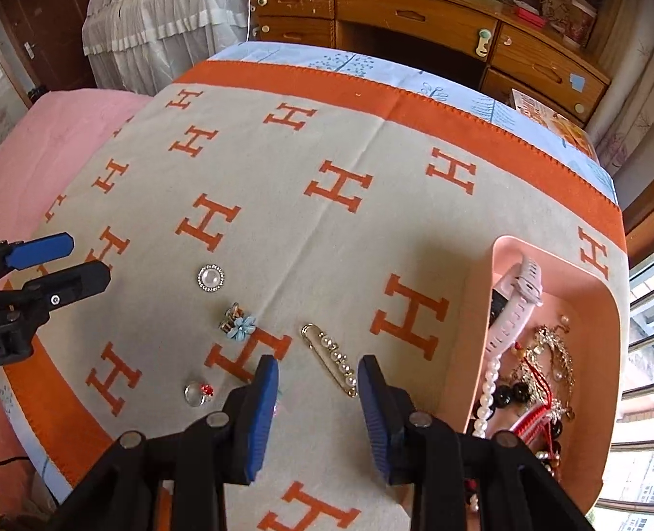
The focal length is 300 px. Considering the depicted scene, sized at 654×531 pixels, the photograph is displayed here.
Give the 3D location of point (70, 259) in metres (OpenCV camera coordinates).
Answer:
(-0.258, -0.012, 0.216)

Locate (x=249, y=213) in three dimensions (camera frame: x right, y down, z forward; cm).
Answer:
(-6.1, -4.1, 22.6)

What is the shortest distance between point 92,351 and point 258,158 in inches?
8.80

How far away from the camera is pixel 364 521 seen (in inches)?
5.04

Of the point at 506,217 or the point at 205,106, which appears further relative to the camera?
the point at 205,106

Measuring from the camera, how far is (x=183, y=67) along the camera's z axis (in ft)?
3.44

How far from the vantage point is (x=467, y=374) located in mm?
137

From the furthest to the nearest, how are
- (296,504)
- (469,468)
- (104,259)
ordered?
(104,259), (296,504), (469,468)

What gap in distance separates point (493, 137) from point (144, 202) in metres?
0.37

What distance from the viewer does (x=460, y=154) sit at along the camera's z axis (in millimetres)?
256

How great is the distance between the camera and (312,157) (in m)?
0.25

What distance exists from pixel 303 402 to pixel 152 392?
0.11 metres

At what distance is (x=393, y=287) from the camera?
0.645 feet

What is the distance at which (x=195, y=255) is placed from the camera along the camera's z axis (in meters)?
0.21

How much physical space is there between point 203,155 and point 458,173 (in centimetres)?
24.4

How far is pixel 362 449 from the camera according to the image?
151 mm

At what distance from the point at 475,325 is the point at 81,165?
786 mm

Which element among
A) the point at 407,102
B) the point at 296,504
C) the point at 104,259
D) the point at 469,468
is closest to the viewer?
the point at 469,468

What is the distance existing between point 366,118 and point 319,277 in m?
0.18

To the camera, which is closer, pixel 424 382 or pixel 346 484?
pixel 346 484

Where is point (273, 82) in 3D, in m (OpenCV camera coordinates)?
(-0.065, -0.234, 0.321)

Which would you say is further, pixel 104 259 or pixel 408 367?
pixel 104 259

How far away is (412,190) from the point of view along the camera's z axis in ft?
0.77
